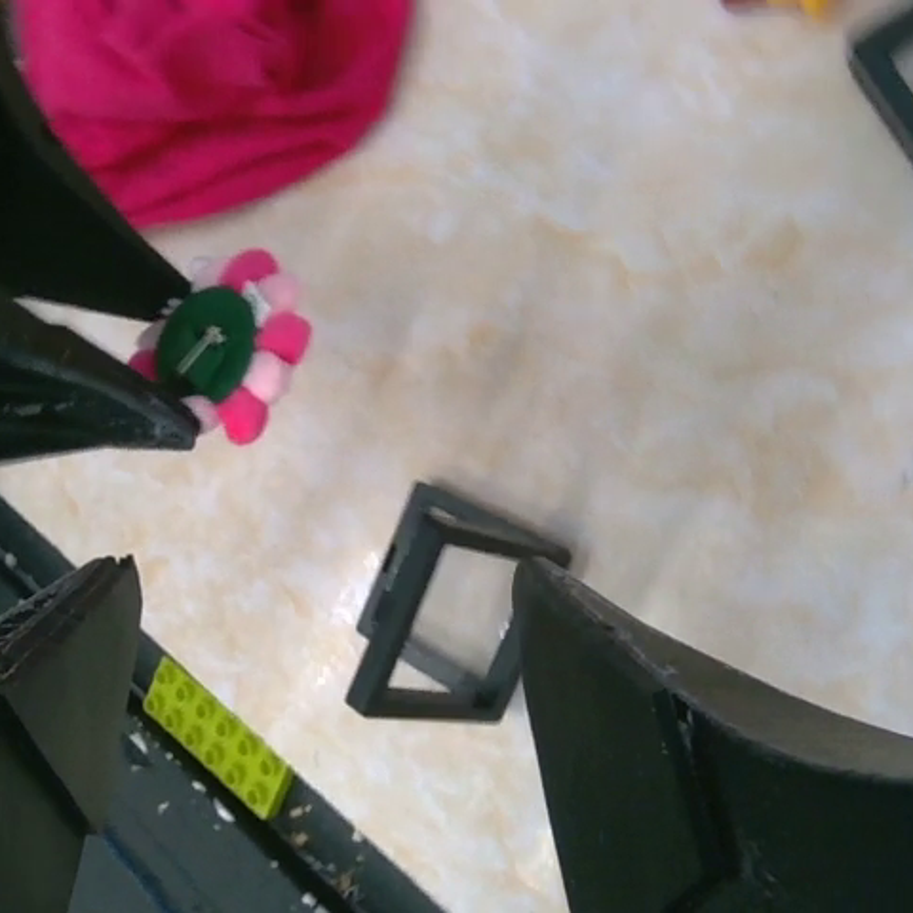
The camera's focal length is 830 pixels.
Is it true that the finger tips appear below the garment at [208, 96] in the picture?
Yes.
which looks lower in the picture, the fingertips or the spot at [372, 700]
In the picture, the spot at [372, 700] appears lower than the fingertips.
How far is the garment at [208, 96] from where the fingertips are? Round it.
From the end effector fingertips to the garment at [208, 96] it is 0.30 metres.
